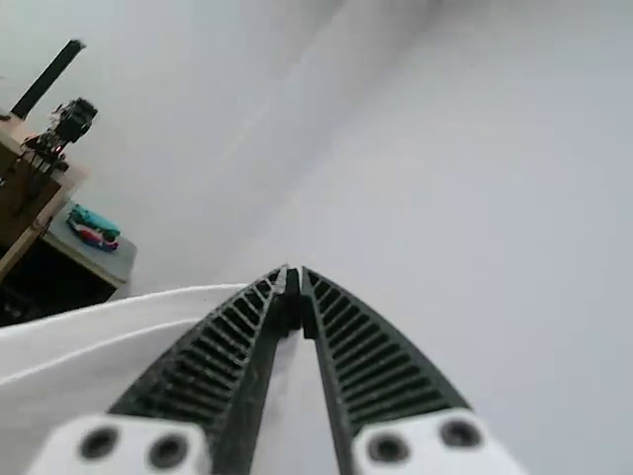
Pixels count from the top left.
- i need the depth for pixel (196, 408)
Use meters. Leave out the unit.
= 0.085
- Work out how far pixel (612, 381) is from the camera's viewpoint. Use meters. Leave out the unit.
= 0.491
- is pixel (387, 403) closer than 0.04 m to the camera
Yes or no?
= No
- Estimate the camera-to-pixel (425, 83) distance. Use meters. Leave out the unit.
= 1.131
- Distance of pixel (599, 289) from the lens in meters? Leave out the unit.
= 0.558
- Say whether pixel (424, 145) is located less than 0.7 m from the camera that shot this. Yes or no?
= No
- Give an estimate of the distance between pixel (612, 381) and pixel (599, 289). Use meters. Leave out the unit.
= 0.117
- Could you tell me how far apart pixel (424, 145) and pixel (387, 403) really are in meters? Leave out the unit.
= 0.950
